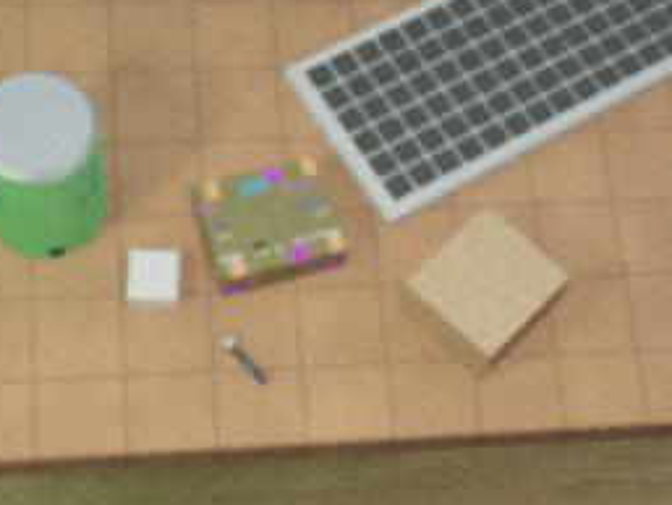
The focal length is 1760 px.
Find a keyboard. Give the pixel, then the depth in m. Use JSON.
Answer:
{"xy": [579, 24], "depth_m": 1.213}

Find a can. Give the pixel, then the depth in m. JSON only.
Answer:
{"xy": [40, 163], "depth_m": 1.028}

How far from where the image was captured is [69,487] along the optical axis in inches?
67.47

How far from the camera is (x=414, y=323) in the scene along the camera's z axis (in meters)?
1.12

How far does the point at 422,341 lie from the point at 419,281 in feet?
0.16

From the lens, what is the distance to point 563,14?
3.988 ft

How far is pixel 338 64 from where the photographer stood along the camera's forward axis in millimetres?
1183

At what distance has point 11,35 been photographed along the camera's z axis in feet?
3.91

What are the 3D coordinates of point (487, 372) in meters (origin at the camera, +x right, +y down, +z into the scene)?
(0.096, 0.076, 1.107)

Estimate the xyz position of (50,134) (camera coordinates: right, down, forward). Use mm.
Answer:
(-164, -68, 1036)

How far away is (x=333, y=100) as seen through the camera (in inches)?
46.07

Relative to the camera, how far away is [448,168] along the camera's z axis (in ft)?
3.79

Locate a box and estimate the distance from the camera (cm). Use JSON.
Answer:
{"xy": [268, 226], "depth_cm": 111.4}

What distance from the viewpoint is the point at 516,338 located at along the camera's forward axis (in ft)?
3.62
